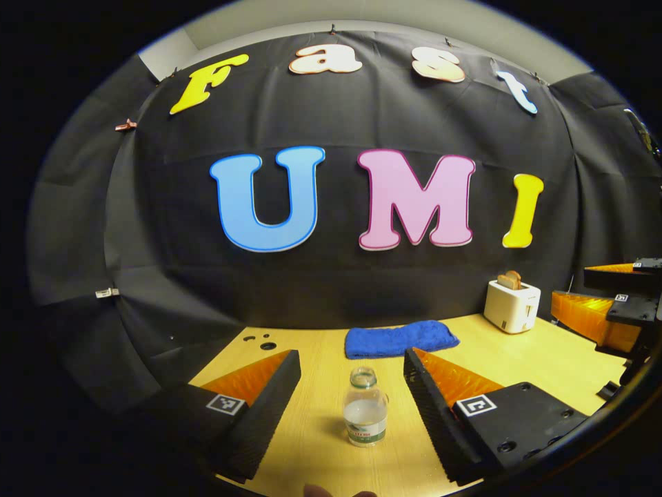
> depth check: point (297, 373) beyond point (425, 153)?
No
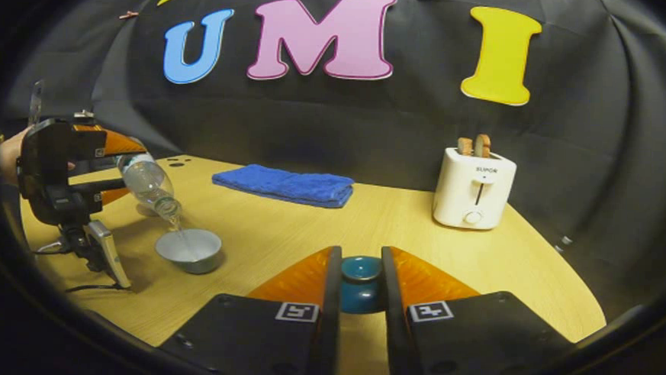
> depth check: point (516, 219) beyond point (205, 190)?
No
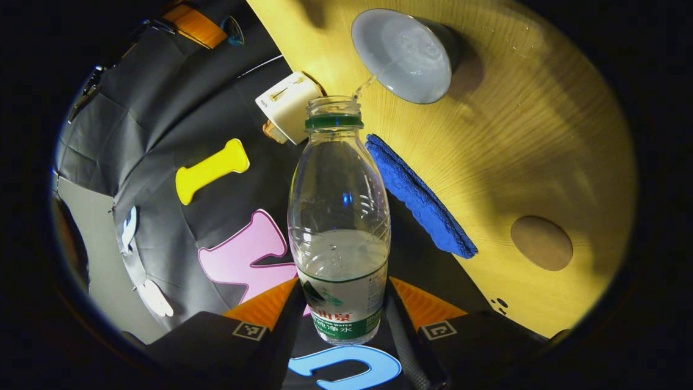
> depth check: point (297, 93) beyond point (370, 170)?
Yes
